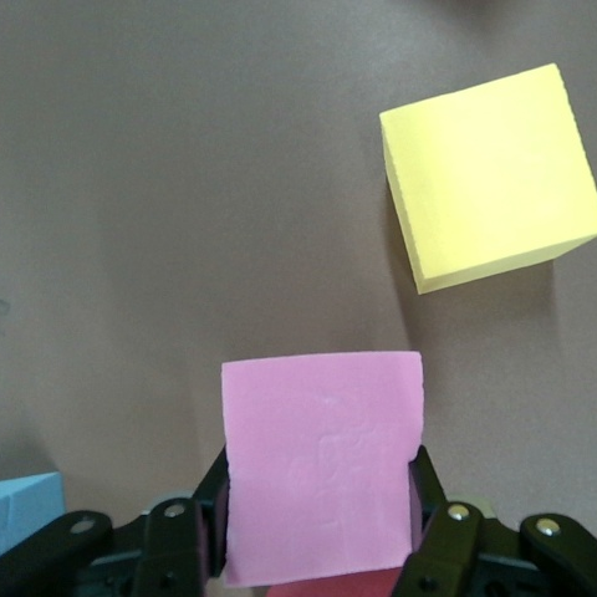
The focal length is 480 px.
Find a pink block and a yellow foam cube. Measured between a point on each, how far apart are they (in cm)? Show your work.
Pink block: at (322, 428), depth: about 14.0 cm
Yellow foam cube: at (494, 192), depth: about 15.9 cm
Difference in the image plane: about 9.2 cm
Depth difference = 15.9 - 14.0 = 1.9 cm
Total distance = sqrt(difference in the image plane^2 + depth difference^2) = sqrt(9.2^2 + 1.9^2) = 9.4 cm
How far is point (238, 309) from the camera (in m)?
0.23
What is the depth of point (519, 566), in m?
0.10
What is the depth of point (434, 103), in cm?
16.3
